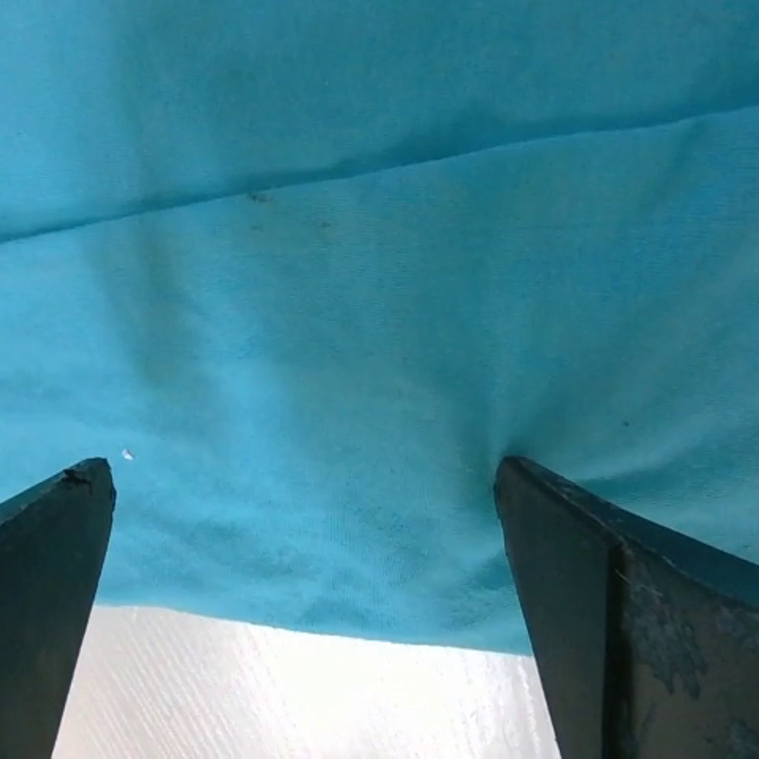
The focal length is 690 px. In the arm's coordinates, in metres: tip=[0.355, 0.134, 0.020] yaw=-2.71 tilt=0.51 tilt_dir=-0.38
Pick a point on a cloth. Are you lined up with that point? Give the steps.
Cloth: pixel (294, 253)
Where the gripper would land: (328, 436)
Gap right in the image ≈ -0.008 m
Gap up in the image ≈ 0.043 m
Image right, in the arm's axes = (cos(yaw), sin(yaw)) = (cos(-2.71), sin(-2.71)) = (-0.908, -0.418)
Image up, in the arm's axes = (-sin(yaw), cos(yaw)) = (0.418, -0.908)
Move = gap right × image right + gap up × image up = -0.008 × (-0.908, -0.418) + 0.043 × (0.418, -0.908) = (0.025, -0.036) m
Target = tip + move = (0.355, 0.134) + (0.025, -0.036) = (0.380, 0.098) m
Length of the move = √(0.025² + (-0.036)²) = 0.044 m
Lined up (within 0.02 m)? 0.044 ≥ 0.02, so no
